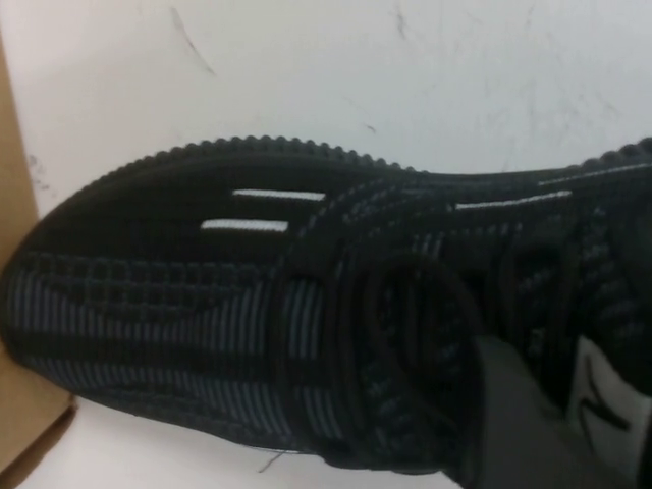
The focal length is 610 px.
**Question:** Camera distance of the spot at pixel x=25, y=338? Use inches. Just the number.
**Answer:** 7.6

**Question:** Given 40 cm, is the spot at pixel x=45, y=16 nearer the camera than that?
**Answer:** yes

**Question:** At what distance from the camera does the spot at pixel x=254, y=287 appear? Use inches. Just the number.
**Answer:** 6.8

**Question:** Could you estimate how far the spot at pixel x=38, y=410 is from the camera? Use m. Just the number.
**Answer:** 0.208

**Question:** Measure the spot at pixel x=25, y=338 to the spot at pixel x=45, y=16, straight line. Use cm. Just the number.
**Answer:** 11.7

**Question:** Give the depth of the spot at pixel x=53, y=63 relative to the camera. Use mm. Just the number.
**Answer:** 227

